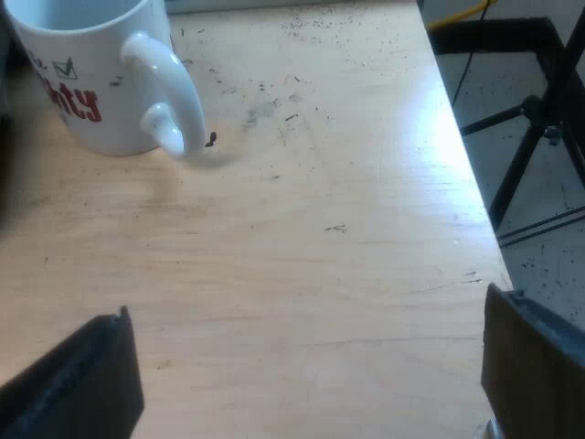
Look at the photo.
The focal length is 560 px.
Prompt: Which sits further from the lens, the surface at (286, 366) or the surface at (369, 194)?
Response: surface at (369, 194)

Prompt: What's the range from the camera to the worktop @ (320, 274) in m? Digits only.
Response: 0.307

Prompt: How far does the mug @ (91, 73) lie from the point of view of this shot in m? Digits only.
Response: 0.296

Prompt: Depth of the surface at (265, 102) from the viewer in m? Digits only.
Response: 0.380

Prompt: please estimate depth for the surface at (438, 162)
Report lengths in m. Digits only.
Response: 0.349

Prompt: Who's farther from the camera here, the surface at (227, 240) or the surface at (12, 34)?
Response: surface at (12, 34)

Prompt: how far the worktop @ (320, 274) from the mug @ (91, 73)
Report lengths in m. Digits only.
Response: 0.161

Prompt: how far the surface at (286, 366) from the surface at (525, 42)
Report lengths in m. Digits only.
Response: 1.486

